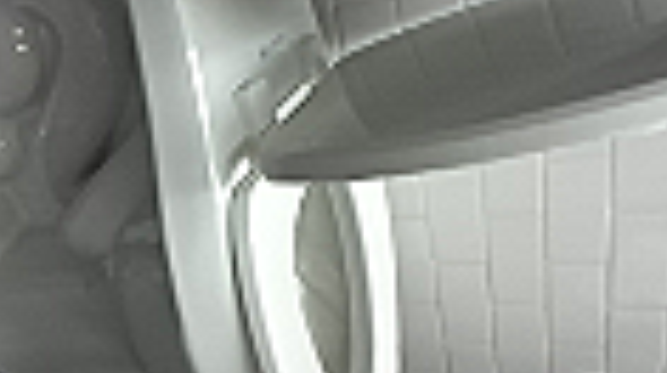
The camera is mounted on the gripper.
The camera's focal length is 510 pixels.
Say the depth of the point at (x=8, y=19). Measure in meters. Roughly is fine. Return JSON.
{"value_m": 0.49}
Does the camera see the point at (x=488, y=308) from a shorter distance than the point at (x=138, y=341)? Return JSON.
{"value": false}
Depth order question: does the point at (x=613, y=364) come after the point at (x=36, y=2) going away from the camera? Return JSON.
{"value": true}
